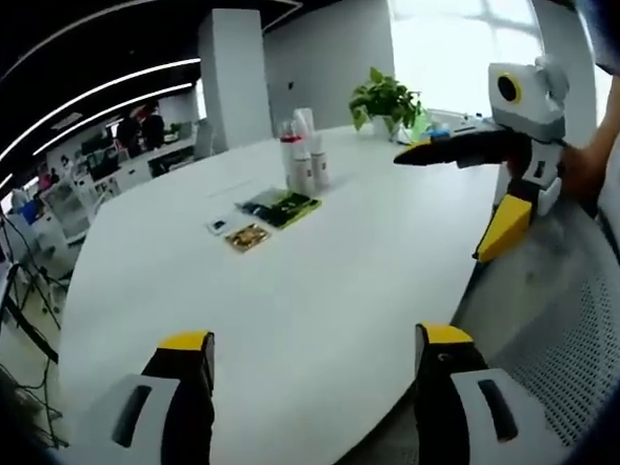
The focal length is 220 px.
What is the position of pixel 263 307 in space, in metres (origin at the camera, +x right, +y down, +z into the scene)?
(-0.052, 0.085, 0.239)

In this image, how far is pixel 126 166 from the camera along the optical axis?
62.38 inches

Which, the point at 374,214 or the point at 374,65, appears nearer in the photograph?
the point at 374,214

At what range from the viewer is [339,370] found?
169 millimetres

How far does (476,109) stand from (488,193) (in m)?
1.948

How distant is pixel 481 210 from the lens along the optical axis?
369 mm

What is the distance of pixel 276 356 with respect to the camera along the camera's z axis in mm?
187

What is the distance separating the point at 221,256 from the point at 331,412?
0.873ft

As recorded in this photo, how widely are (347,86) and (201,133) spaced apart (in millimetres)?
1867

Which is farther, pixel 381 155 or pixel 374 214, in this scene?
pixel 381 155

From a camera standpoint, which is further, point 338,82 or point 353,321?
point 338,82

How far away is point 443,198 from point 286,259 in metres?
0.367

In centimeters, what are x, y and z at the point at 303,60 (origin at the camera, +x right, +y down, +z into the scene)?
(-10.1, -254.6, 259.0)

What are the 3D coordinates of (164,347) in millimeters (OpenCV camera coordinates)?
(-65, 52, 75)

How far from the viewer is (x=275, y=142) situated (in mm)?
1144

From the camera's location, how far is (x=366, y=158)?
71.2cm

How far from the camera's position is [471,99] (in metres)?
1.488

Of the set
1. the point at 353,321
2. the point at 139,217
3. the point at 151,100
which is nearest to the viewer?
the point at 353,321

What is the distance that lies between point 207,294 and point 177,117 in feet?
19.646

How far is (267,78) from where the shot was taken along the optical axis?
3204mm

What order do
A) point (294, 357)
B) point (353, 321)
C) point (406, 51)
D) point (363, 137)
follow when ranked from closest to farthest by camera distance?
point (294, 357) → point (353, 321) → point (363, 137) → point (406, 51)

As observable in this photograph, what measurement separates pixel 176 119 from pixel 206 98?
286.4cm

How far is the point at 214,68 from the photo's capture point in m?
2.061
